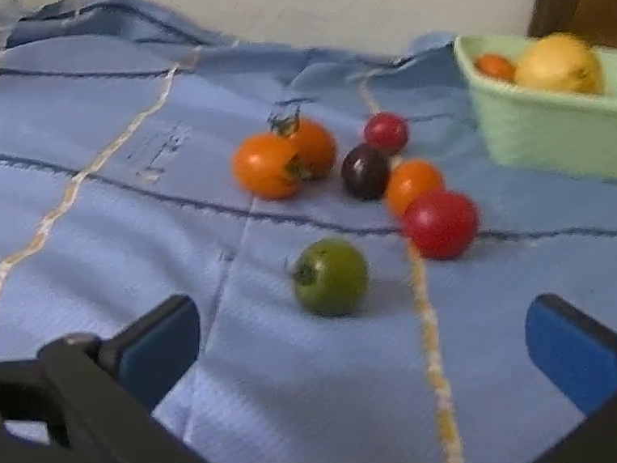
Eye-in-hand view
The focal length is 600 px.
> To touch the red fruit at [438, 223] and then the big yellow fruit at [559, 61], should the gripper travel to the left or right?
Right
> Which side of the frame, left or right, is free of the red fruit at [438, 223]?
Left
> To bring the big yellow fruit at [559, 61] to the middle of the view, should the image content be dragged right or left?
Left
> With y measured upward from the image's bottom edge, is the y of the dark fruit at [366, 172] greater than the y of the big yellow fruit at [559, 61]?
No
